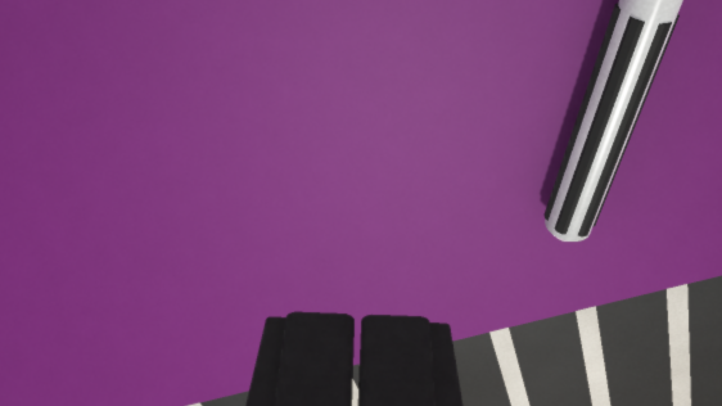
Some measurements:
### please estimate depth for the screwdriver seen at (614,99)
Use inches. Digits only.
6.5

### how far away is the point at (531,291) from the camera in this shot
Use inches. Digits only.
8.7

### If you measured from the camera, would the point at (122,389) or the point at (388,129) be closer?
point at (388,129)

